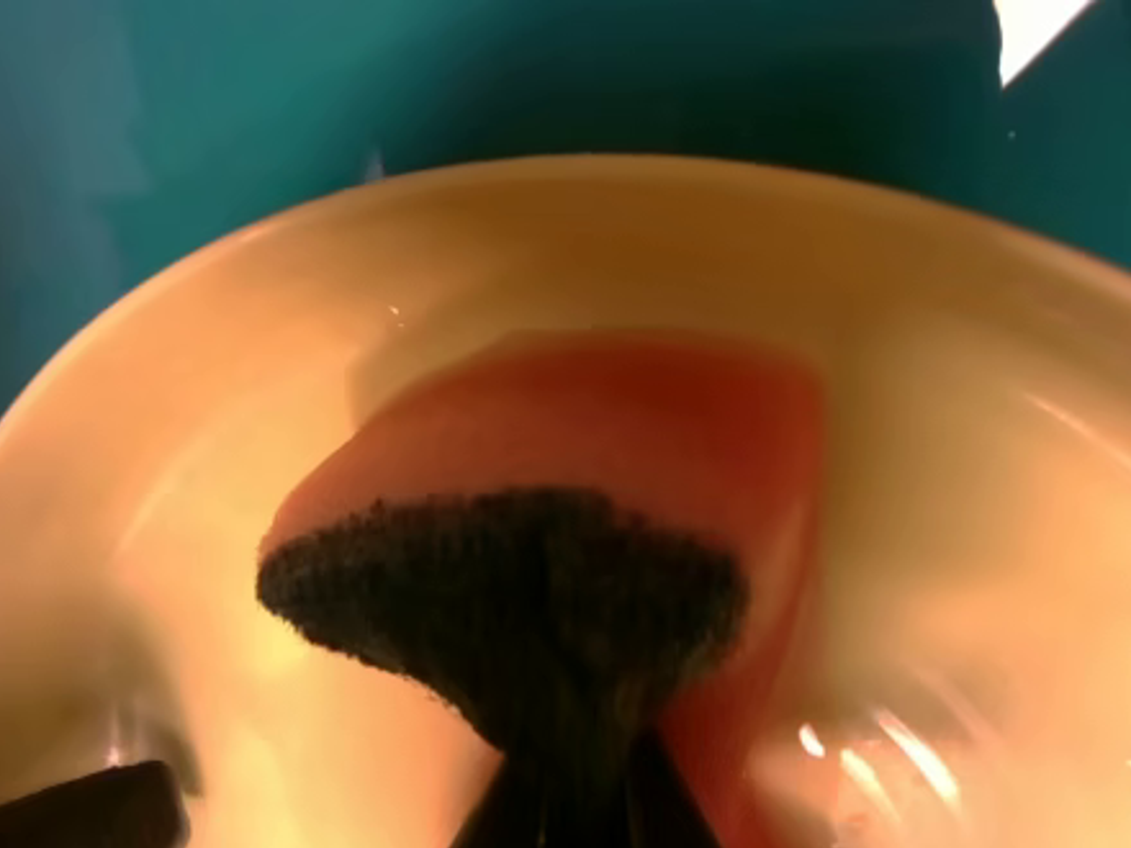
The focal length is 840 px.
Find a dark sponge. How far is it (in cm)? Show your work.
Position in the image: (515, 594)
Edges: (347, 516), (680, 683)
Size in pixels = sqrt((680 - 347)^2 + (683 - 516)^2) = 373 px
Physical size ≈ 3.8 cm
Distance from the camera = focal length * physical size / size in pixels = 840 * 3.8 / 373 = 8.6 cm
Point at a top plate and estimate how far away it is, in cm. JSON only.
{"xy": [1096, 692], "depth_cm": 9.1}
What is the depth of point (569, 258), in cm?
9.0
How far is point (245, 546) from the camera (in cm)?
11.1
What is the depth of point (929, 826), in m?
0.099
